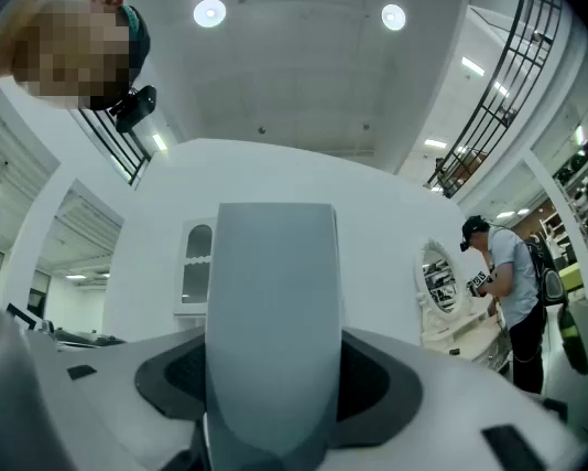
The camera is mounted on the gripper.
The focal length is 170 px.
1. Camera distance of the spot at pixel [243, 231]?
9.7 cm
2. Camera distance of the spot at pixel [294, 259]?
9.8 cm
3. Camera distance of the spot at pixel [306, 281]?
9.6 cm
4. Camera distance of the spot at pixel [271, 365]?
7.8 cm
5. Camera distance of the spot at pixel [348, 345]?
8.0 cm
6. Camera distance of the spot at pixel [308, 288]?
9.5 cm
